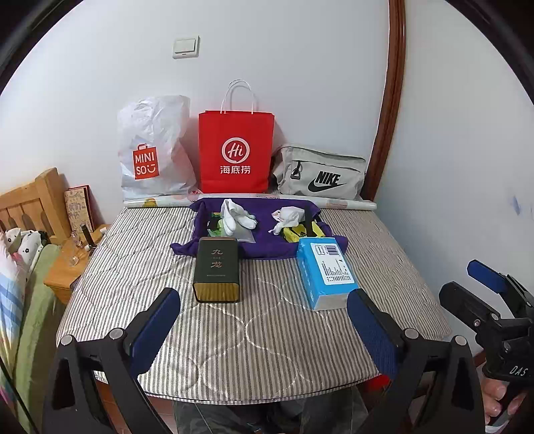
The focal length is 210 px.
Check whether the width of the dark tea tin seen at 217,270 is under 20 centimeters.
yes
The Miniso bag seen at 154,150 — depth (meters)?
roughly 0.491 meters
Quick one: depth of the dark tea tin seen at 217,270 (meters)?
roughly 0.344 meters
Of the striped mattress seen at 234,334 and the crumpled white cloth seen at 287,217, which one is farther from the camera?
the crumpled white cloth
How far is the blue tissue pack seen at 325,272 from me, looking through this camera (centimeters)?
roughly 37.0 centimeters
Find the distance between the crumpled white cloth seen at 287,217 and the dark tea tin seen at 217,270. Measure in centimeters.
roughly 25.1 centimeters
